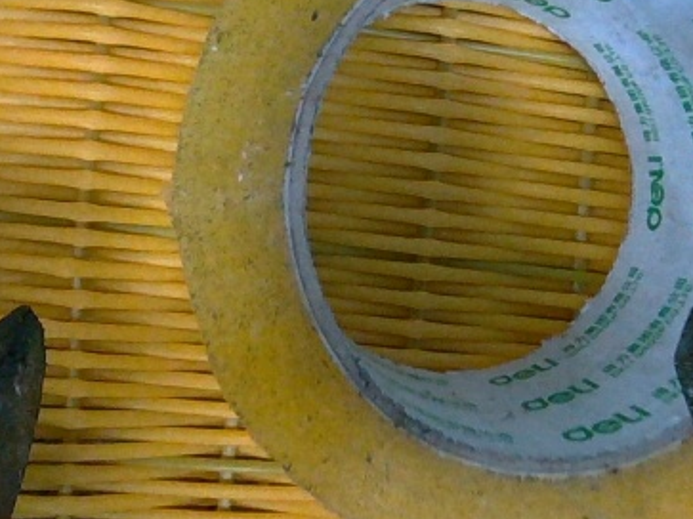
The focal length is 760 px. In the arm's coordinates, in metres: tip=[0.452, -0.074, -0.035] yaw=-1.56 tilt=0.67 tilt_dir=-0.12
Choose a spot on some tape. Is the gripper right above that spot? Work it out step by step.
Tape: at (241, 214)
Where the gripper would land: (355, 333)
Error right in the picture ~ -0.017 m
Error up in the picture ~ 0.016 m
Picture right, in the arm's axes = (cos(yaw), sin(yaw)) = (cos(-1.56), sin(-1.56)) = (0.011, -1.000)
Picture up, in the arm's axes = (-sin(yaw), cos(yaw)) = (1.000, 0.011)
Move = error right * picture right + error up * picture up = -0.017 * (0.011, -1.000) + 0.016 * (1.000, 0.011) = (0.016, 0.017) m
Target = tip + move = (0.452, -0.074) + (0.016, 0.017) = (0.468, -0.057) m
Distance to move = sqrt(0.016**2 + 0.017**2) = 0.023 m
Lined up (within 0.02 m)? 0.023 >= 0.02, so no
